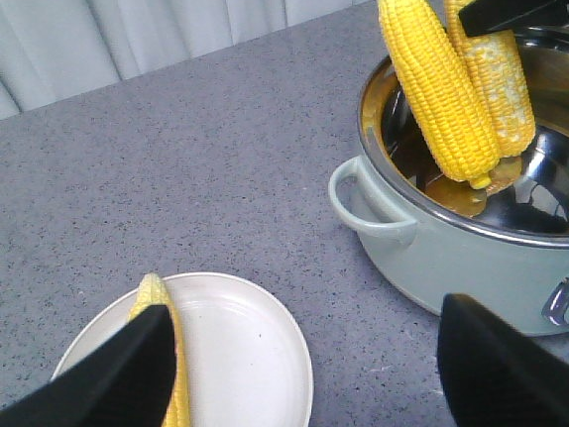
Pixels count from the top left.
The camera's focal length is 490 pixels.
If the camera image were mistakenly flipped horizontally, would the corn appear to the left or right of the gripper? left
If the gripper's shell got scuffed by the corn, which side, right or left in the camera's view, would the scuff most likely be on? right
